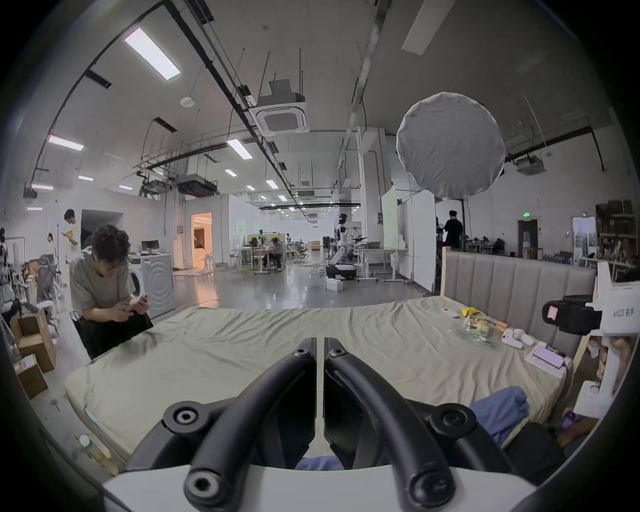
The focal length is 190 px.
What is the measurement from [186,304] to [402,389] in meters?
3.325

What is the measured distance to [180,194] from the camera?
6.307m

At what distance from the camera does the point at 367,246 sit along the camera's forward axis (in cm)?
449.8

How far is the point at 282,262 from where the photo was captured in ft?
21.854

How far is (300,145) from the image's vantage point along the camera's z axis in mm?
6871

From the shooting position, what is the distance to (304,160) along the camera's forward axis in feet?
26.306

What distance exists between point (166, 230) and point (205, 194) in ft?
7.072

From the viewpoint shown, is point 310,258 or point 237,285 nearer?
point 237,285

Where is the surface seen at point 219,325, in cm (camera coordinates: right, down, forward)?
(-56.6, 38.4, 92.8)

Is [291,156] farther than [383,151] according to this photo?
Yes

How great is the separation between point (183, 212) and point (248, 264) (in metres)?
3.831

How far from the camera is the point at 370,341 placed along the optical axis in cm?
77.2

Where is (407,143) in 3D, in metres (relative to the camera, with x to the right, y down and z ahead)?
(0.642, -0.838, 1.146)

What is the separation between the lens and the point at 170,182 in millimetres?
5738

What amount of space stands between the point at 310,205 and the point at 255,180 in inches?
106.79

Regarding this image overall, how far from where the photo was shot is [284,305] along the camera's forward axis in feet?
9.091

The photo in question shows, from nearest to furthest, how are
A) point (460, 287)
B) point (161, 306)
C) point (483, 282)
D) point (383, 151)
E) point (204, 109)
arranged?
point (483, 282) → point (460, 287) → point (161, 306) → point (204, 109) → point (383, 151)

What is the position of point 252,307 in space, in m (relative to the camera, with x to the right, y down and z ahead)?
(-1.007, 0.762, 2.663)

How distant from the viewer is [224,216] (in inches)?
264.34

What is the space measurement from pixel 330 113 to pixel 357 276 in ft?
17.019

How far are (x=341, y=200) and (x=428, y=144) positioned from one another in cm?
704.1

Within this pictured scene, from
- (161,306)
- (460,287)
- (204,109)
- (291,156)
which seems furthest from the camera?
(291,156)

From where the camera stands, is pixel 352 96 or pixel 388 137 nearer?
pixel 352 96
